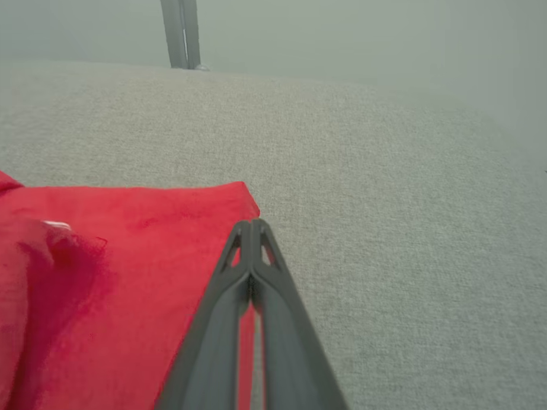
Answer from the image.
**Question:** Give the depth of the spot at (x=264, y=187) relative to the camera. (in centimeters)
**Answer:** roughly 23.2 centimeters

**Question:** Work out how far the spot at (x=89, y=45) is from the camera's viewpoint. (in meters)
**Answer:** roughly 0.626 meters

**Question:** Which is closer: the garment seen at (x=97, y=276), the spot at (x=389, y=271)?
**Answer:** the garment seen at (x=97, y=276)

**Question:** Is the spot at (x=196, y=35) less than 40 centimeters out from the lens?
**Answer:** no

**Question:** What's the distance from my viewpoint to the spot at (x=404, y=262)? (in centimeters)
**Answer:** roughly 20.6 centimeters

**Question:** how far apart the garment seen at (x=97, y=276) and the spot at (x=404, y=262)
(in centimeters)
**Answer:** roughly 19.4 centimeters

